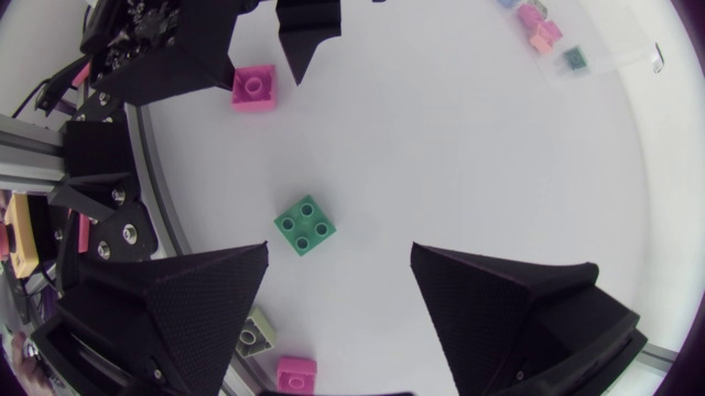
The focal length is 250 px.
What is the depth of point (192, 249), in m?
0.175
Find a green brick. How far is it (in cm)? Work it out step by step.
Location: (302, 223)
Endpoints: (291, 208), (319, 244)
Size in the image = √((319 − 291)² + (244 − 208)²) = 46 px
Real size ≈ 3.1 cm
Depth = focal length × real size ÷ size in the image = 250 × 3.1 ÷ 46 = 16.8 cm
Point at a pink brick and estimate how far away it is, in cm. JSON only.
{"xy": [256, 78], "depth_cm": 16.8}
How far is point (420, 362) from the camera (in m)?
0.186
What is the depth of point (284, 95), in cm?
18.8
